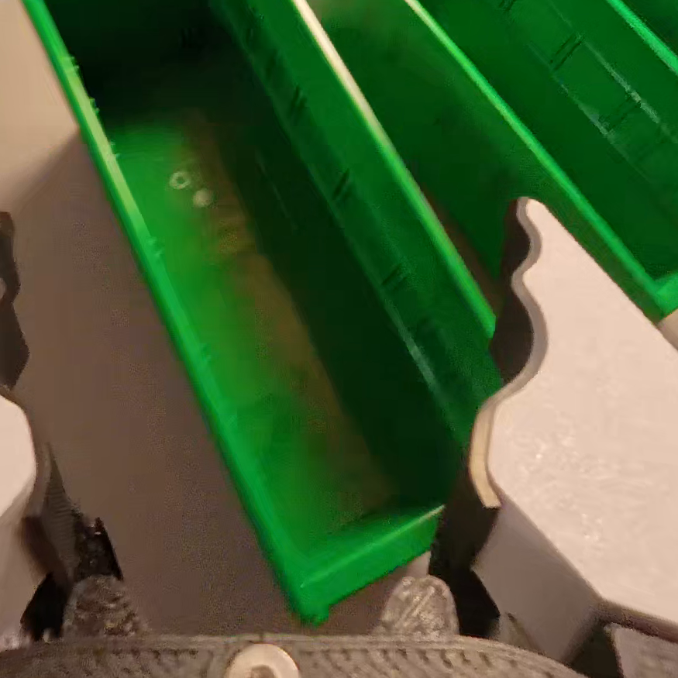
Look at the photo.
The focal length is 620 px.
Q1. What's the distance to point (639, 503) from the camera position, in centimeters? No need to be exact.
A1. 8 cm

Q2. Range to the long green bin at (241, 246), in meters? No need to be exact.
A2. 0.33 m

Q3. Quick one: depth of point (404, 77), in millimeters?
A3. 334 mm

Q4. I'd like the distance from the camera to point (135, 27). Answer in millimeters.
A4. 299 mm

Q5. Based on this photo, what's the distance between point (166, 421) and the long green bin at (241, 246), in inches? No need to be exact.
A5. 4 in

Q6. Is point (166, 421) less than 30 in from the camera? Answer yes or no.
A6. yes

